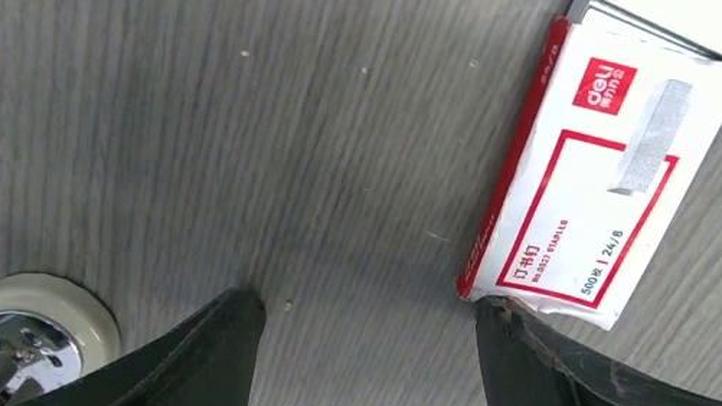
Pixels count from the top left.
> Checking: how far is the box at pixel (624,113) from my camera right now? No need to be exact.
Approximately 12 cm.
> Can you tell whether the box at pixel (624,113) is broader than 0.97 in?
Yep.
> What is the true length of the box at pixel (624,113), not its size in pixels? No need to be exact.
Approximately 7 cm.
